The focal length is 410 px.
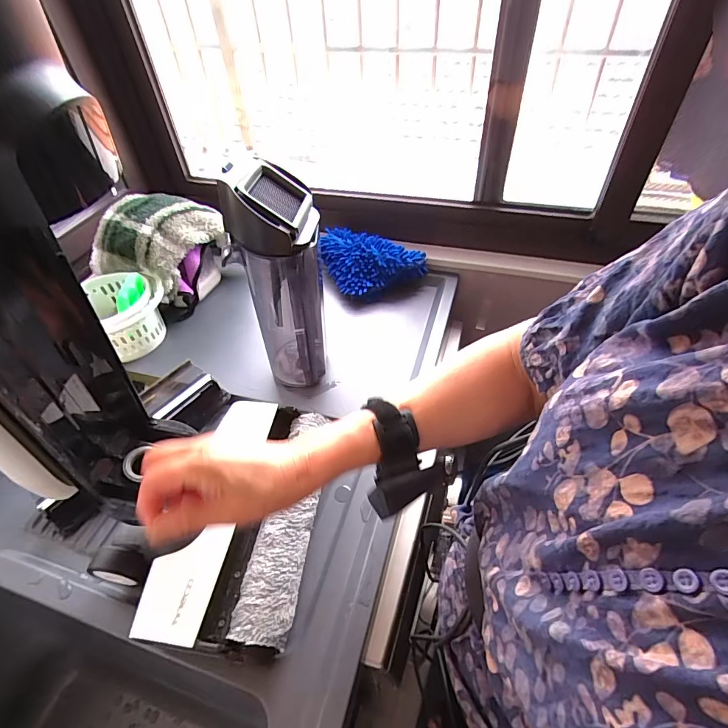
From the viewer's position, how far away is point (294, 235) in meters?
0.44

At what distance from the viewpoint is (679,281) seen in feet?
0.73

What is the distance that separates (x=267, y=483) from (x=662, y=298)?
0.28 metres

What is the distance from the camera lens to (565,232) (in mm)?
702

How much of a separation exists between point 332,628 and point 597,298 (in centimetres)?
37.9

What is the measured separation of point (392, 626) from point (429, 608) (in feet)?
0.87

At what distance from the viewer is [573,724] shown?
0.20 m

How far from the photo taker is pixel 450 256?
0.78 m

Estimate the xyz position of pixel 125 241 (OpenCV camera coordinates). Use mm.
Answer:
(-386, -199, 666)

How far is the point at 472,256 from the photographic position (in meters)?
0.78

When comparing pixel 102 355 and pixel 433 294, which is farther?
pixel 433 294

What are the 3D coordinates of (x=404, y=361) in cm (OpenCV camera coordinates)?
(7.2, -0.5, 73.6)

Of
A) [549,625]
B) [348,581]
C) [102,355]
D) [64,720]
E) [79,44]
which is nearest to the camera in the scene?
[549,625]

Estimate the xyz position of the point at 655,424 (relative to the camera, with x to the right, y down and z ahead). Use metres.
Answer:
(0.143, 0.030, 0.202)

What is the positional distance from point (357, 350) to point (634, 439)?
1.810 feet

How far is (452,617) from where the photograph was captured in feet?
1.24

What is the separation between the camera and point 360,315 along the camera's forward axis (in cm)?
73.1

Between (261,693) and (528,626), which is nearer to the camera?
(528,626)

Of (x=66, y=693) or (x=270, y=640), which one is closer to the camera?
(x=270, y=640)

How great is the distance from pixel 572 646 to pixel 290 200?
458 millimetres

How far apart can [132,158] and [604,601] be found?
989 mm

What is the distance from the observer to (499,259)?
76.8cm

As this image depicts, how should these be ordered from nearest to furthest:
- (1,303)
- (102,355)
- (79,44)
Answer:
(1,303), (102,355), (79,44)
